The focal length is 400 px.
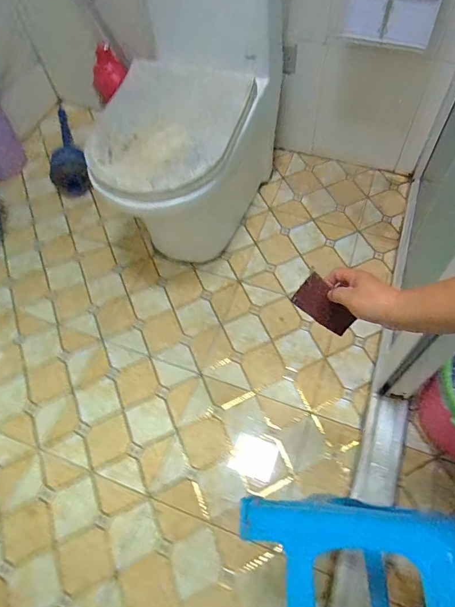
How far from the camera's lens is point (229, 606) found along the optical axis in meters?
0.88

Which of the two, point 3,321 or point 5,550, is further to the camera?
point 3,321

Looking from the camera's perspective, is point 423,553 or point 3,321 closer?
point 423,553

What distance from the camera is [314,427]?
103.0cm

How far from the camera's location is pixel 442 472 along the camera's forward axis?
949mm

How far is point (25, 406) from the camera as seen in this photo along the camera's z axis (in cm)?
111.6

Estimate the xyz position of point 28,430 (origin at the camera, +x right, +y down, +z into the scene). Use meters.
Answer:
(-0.503, 0.316, 1.085)

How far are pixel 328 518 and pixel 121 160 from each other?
0.79 metres

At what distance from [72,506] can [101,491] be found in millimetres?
66

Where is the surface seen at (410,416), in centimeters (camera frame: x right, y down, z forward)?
(45.1, 27.4, 100.1)

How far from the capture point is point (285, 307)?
117.1 centimetres

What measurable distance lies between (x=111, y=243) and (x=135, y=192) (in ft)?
1.66

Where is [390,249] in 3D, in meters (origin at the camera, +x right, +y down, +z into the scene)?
(0.518, -0.171, 1.246)

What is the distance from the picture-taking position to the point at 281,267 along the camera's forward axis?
1.26m

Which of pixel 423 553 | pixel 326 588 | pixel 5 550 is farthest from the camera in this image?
pixel 5 550

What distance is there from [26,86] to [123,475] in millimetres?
1443

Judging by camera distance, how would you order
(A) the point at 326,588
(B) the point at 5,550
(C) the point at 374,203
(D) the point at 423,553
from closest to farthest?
(D) the point at 423,553, (A) the point at 326,588, (B) the point at 5,550, (C) the point at 374,203

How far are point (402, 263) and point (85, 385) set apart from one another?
993mm

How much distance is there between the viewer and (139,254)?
1.34 meters

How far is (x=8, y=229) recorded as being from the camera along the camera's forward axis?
1497mm

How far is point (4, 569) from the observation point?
0.94m

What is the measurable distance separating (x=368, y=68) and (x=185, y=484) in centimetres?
128.9

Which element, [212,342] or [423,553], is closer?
[423,553]
